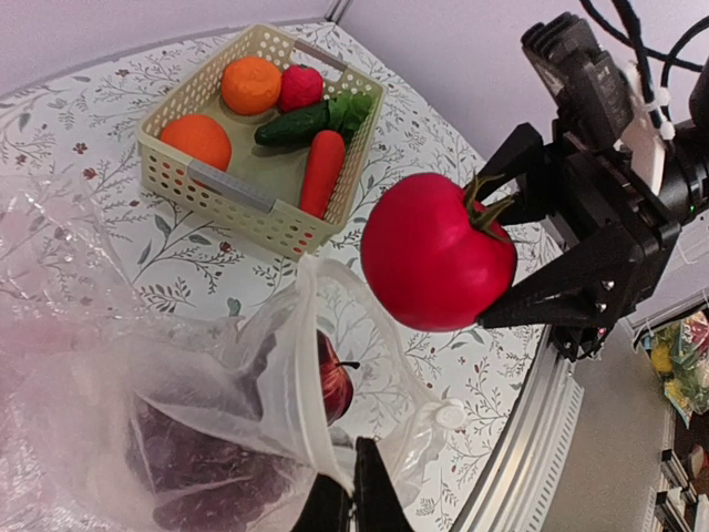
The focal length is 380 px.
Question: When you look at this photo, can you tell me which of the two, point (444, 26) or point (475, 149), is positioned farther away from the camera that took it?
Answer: Point (475, 149).

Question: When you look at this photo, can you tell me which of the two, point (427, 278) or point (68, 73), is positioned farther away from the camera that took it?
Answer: Point (68, 73).

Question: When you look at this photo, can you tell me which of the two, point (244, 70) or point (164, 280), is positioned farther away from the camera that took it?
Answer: Point (244, 70).

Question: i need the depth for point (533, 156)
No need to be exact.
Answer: 19 centimetres.

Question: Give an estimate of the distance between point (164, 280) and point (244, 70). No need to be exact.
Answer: 27 centimetres.

